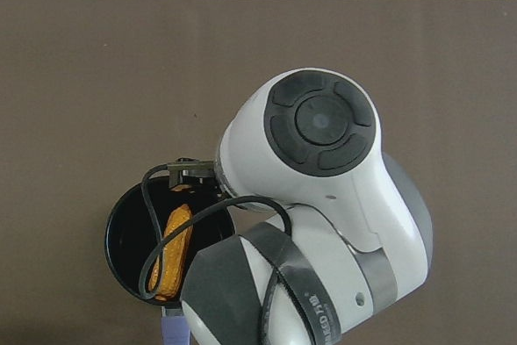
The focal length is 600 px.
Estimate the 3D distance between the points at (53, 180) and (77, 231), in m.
0.083
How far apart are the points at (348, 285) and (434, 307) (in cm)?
52.7
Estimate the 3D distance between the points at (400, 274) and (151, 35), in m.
0.645
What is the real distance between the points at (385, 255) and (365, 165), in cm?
6.8
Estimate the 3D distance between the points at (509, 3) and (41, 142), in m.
0.749
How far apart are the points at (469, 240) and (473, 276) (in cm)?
5.3
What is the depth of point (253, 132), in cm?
39.3
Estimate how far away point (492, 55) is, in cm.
92.5
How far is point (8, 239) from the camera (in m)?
0.881
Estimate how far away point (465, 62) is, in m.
0.923
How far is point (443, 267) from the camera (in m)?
0.881
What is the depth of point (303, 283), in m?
0.396
